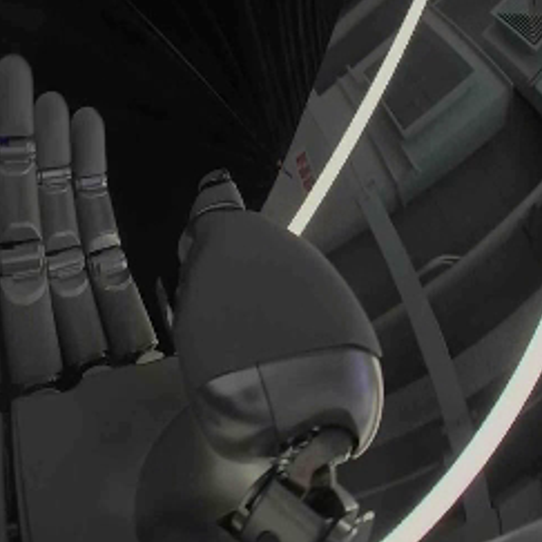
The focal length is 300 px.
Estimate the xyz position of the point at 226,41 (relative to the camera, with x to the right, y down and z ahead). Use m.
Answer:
(-0.118, -0.614, 0.876)

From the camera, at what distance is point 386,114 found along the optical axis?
229.6 cm

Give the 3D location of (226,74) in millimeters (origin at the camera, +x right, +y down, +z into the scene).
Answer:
(-133, -550, 952)

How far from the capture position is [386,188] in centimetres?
224.8

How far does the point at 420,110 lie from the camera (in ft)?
6.93

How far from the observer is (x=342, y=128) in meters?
2.66

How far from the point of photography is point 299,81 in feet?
4.15

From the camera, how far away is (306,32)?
1.15m

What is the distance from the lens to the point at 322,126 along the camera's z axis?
2773 millimetres

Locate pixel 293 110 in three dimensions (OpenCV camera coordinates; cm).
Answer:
(12.7, -58.0, 132.1)

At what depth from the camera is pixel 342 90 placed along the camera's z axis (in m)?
2.72

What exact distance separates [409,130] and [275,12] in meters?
1.60

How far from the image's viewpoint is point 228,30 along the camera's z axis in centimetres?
86.4
